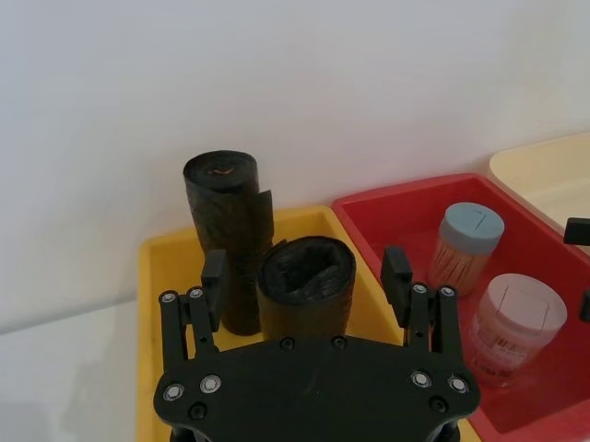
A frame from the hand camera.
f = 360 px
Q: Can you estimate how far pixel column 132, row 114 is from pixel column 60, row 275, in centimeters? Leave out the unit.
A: 15.5
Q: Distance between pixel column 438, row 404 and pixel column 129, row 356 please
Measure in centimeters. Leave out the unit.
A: 26.9
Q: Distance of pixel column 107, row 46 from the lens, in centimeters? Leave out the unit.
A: 22.1
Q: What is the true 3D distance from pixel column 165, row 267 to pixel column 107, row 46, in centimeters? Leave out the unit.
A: 17.9
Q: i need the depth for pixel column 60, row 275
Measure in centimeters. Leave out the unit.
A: 30.0
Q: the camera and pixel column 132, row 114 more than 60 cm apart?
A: no
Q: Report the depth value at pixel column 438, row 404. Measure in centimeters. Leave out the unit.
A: 9.9
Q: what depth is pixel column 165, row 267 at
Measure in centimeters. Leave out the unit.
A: 32.1
